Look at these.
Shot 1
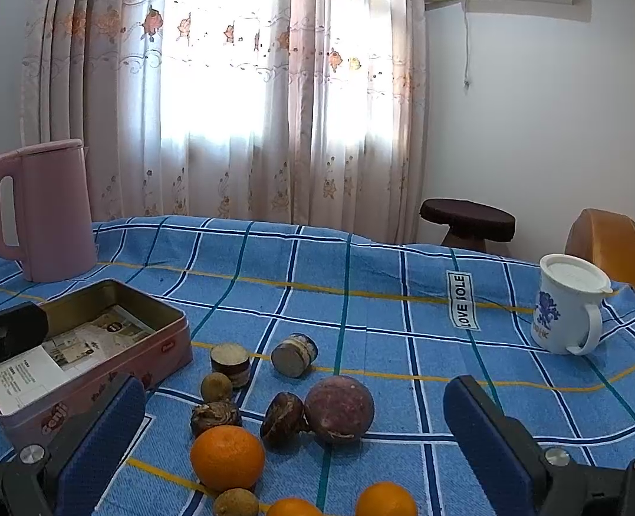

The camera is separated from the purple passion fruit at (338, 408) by 9 inches.
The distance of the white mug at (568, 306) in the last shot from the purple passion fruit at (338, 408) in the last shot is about 12 inches.
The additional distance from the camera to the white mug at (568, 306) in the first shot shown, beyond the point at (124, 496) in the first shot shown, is 6 inches.
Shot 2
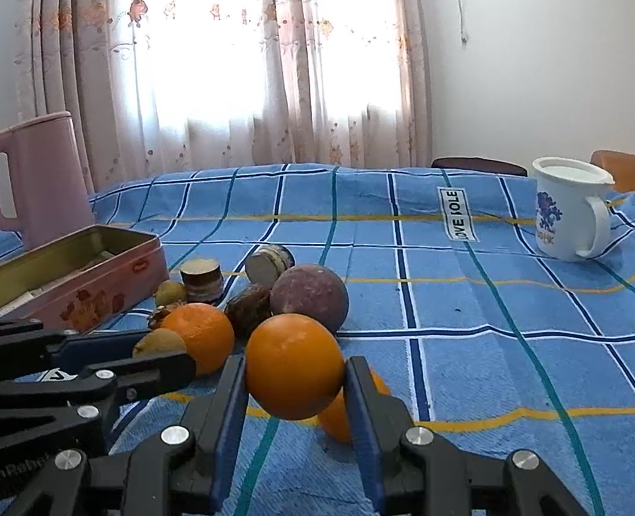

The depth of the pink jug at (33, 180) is 17 inches.
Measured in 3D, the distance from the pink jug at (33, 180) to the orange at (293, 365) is 22 inches.
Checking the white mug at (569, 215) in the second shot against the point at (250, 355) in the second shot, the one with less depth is the point at (250, 355) in the second shot.
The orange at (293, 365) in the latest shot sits 4 inches from the camera.
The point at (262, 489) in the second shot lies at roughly 5 inches from the camera.
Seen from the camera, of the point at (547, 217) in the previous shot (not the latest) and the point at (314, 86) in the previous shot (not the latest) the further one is the point at (547, 217) in the previous shot (not the latest).
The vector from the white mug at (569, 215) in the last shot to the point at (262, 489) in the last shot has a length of 14 inches.
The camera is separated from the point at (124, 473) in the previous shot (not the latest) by 7 inches.
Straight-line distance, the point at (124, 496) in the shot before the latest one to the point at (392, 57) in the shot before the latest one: 96 inches.
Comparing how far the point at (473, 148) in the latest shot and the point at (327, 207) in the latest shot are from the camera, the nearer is the point at (327, 207) in the latest shot.
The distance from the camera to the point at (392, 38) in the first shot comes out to 78 inches.
